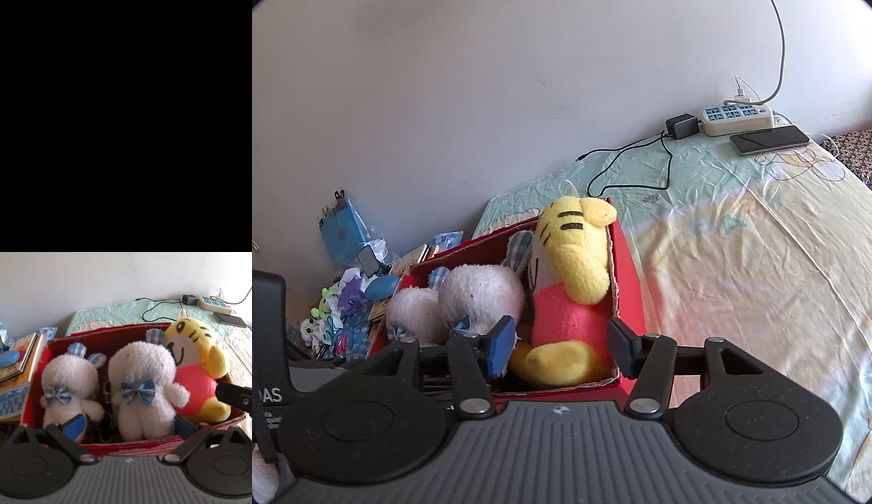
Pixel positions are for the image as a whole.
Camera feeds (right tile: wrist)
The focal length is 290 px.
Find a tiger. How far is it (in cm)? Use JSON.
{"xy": [574, 279], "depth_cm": 19.8}
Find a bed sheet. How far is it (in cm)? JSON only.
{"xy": [756, 272], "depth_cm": 29.0}
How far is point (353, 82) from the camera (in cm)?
52.8
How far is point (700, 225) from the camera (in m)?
0.387
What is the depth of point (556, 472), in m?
0.039
